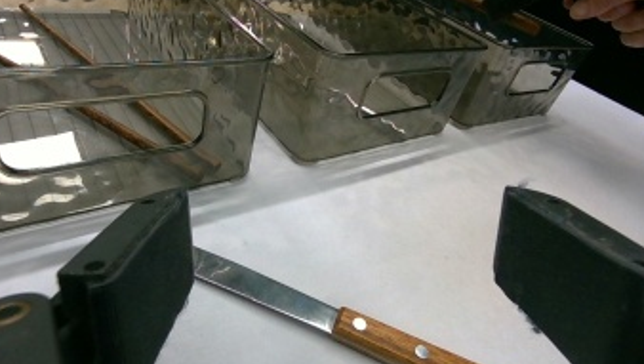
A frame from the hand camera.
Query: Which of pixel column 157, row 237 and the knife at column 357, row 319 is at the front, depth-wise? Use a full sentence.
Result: In this photo, of pixel column 157, row 237 and the knife at column 357, row 319, the one closer to the camera is pixel column 157, row 237.
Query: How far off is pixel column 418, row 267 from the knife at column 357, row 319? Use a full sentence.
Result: As the crow flies, the knife at column 357, row 319 to pixel column 418, row 267 is 60 millimeters.
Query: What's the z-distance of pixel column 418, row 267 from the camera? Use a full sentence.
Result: The image puts pixel column 418, row 267 at a depth of 219 millimeters.
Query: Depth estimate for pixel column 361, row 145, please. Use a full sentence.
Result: Relative to the camera, pixel column 361, row 145 sits at a depth of 287 millimeters.
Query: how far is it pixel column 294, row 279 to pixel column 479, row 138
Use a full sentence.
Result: Pixel column 479, row 138 lies at a distance from pixel column 294, row 279 of about 238 millimeters.
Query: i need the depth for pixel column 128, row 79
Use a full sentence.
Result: The distance from the camera to pixel column 128, row 79 comes out to 160 millimeters.
